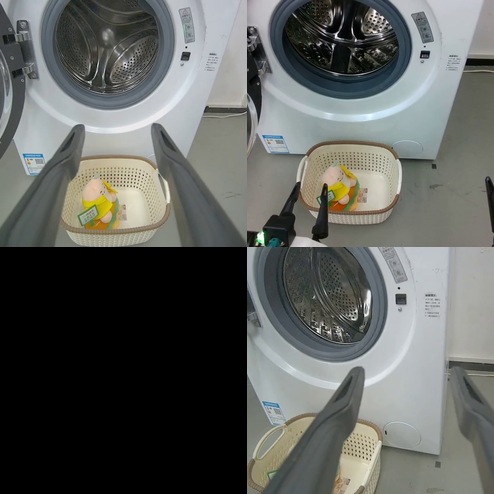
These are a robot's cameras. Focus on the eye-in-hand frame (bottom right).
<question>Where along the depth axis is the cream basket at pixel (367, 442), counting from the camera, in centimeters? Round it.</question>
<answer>64 centimeters</answer>
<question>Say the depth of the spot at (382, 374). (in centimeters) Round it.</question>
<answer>55 centimeters</answer>
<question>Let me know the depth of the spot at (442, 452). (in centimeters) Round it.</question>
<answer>67 centimeters</answer>
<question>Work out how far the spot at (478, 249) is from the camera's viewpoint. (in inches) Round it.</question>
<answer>29 inches</answer>
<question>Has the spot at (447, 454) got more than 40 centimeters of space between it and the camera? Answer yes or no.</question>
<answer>Yes</answer>
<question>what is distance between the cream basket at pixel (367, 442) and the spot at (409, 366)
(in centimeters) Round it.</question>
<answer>28 centimeters</answer>
